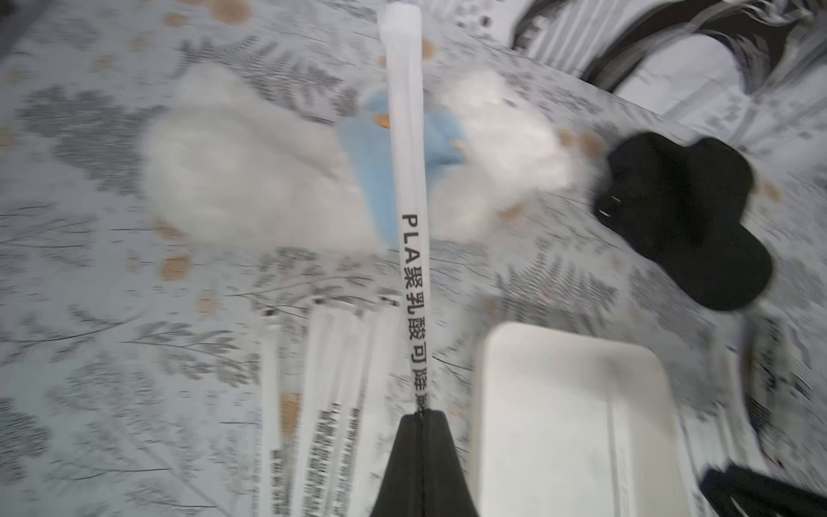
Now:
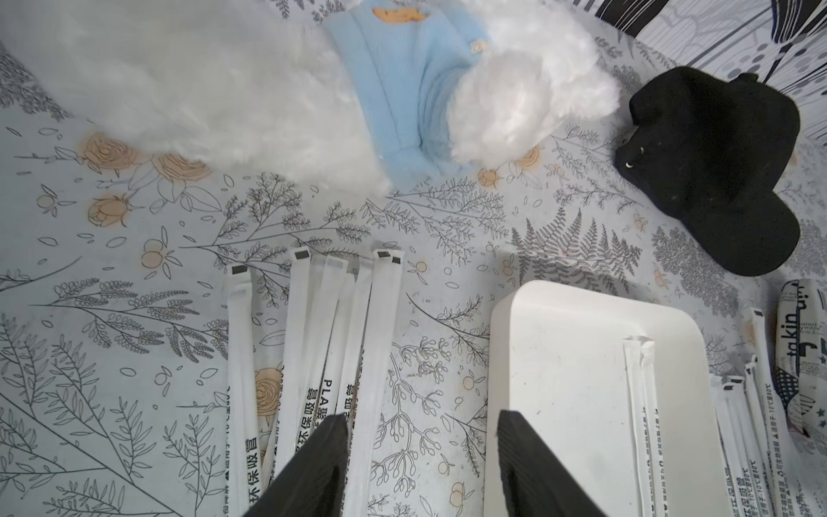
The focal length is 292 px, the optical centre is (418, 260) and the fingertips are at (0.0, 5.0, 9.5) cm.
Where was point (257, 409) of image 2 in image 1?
[280, 426]
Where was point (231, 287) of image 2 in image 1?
[263, 327]
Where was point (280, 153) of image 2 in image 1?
[305, 238]
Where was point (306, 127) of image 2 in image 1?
[324, 220]
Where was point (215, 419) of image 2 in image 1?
[248, 433]
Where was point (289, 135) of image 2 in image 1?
[311, 226]
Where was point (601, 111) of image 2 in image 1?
[559, 186]
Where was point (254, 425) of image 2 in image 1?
[278, 439]
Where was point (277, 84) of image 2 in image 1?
[304, 195]
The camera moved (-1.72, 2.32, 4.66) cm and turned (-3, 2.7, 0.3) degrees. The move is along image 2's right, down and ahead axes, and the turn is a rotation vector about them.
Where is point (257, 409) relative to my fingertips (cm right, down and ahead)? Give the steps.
Same point in image 1: (280, 426)
Lens distortion: small
With the camera's turn undone = (280, 426) rotated by (3, -2.7, -0.3) degrees = (268, 411)
Disparity in x = 268 − 257 = 11 px
Pixels from centre = 268 − 418 = -150 px
Depth = (focal length × move right − pixels from centre × move ahead) / disparity = (292 × (-1.72) − (-150) × 4.66) / 11 = (-502.24 − (-699)) / 11 = 196.76 / 11 = 17.9 cm
Right of the camera ≈ -9.9 cm
Down from the camera ≈ 8.6 cm
Offset = (right, down, depth) − fingertips = (-9.9, 8.6, 17.9) − (0.0, 5.0, 9.5) = (-9.9, 3.6, 8.4) cm
Would closing now pinch that exact spot? no
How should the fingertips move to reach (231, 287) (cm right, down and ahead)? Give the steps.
Same point in image 1: (263, 327)
Lens distortion: small, but non-square pixels can throw off triangulation
Depth ≈ 18.3 cm
Right of the camera = (x − centre x) × depth / focal length = (231 − 418) × 18.3 / 292 = -11.7 cm
Down from the camera = (y − centre y) × depth / focal length = (287 − 260) × 18.3 / 292 = 1.7 cm
Offset = (right, down, depth) − fingertips = (-11.7, 1.7, 18.3) − (0.0, 5.0, 9.5) = (-11.7, -3.3, 8.8) cm
Would closing now pinch that exact spot? no
